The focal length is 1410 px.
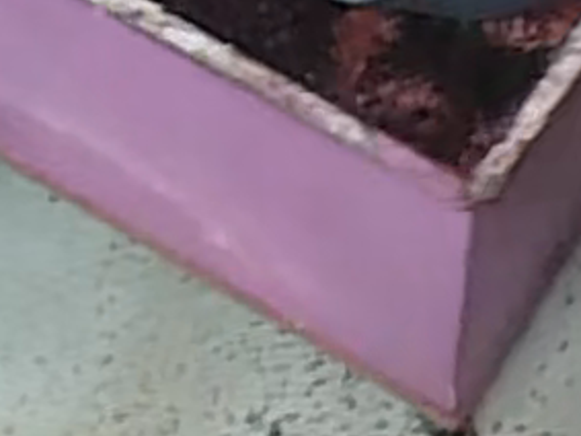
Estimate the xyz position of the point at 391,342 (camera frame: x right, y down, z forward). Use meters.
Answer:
(0.091, 0.112, 1.269)

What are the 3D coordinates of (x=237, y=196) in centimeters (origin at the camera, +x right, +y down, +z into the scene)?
(-4.5, -1.8, 123.7)

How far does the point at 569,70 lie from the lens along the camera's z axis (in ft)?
2.926

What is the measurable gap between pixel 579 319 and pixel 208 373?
413mm

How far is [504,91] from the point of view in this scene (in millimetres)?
1506

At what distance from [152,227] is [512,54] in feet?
1.415

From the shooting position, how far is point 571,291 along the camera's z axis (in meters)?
1.505

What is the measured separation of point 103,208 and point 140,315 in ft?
0.600

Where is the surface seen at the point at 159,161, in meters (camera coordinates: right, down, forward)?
(-0.115, -0.050, 1.281)

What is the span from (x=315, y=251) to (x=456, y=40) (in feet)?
1.412

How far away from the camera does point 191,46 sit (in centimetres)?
92.7

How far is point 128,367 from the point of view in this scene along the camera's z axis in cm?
158.1

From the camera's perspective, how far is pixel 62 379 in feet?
5.194

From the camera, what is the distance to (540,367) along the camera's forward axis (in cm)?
151.0

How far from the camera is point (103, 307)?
1.606 m

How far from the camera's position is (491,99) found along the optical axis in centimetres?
150.8

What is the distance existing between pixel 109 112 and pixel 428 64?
0.442 m

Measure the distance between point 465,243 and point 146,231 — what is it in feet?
1.717
